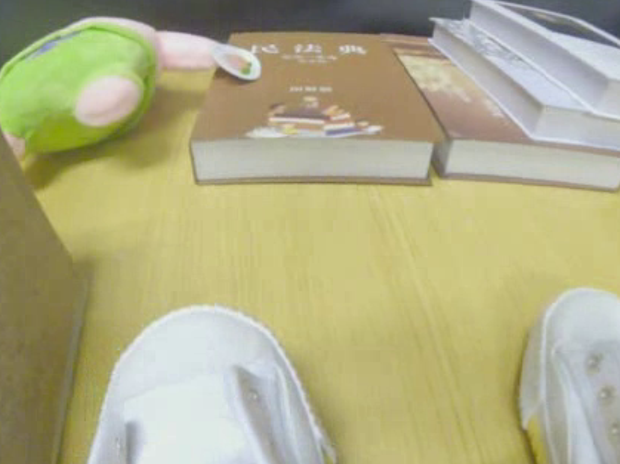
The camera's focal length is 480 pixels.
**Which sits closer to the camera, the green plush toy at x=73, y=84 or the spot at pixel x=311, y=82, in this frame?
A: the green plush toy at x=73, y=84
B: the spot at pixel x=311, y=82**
A

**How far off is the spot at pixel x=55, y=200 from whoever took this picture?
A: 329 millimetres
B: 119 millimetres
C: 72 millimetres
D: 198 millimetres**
A

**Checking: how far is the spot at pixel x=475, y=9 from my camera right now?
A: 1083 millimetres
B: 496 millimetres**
B

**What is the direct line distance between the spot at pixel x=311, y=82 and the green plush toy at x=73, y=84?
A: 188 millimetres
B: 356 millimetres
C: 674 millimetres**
A

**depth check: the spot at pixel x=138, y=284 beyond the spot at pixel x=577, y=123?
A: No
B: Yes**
A

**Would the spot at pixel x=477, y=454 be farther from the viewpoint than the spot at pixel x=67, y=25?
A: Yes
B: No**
B

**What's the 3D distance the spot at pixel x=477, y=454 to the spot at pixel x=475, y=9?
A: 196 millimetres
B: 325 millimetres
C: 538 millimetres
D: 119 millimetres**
C

